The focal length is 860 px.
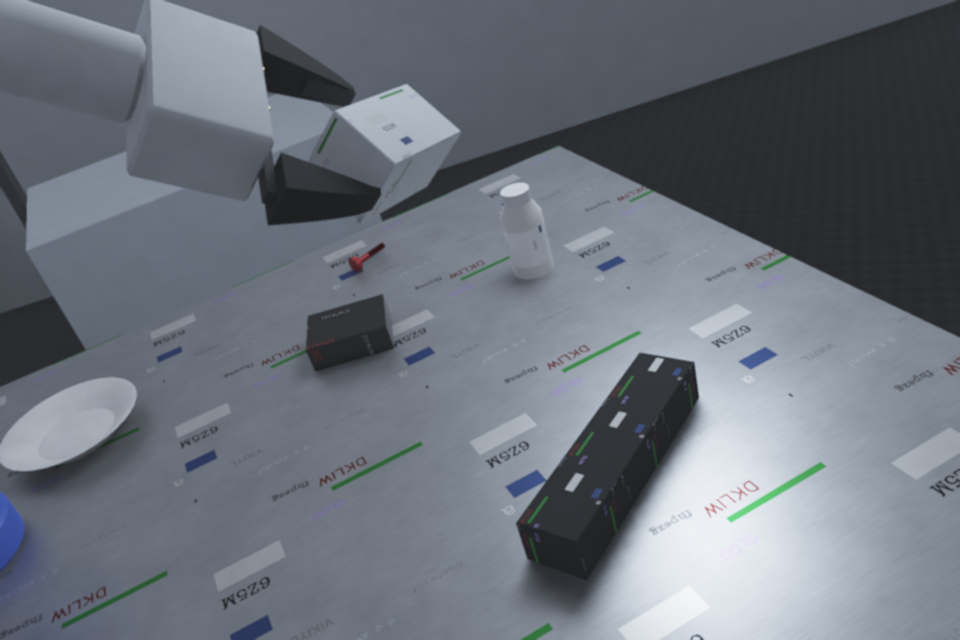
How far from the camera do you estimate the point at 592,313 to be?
83.9 centimetres

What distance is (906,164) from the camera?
8.881 feet

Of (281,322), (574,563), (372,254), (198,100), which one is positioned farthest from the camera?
(372,254)

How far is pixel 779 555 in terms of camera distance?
555 mm

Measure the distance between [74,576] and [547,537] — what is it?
1.337 feet

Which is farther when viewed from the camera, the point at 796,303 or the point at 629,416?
the point at 796,303

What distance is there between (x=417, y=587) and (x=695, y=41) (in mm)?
3419

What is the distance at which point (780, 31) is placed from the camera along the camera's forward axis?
366.1 centimetres

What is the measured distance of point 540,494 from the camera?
599 mm

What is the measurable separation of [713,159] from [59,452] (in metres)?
2.639

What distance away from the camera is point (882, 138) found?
288.8 cm

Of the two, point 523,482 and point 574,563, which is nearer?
point 574,563

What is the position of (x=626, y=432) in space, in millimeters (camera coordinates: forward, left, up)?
(629, -108, -83)

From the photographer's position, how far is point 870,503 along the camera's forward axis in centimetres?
57.2

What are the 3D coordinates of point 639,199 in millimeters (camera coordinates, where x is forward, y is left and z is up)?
(1012, -189, 142)

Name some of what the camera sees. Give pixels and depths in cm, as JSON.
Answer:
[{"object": "plate", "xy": [68, 424], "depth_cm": 89.9}, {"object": "box", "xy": [608, 465], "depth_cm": 60.6}]

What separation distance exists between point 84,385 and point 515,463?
1.699ft

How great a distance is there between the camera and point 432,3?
3.286 meters
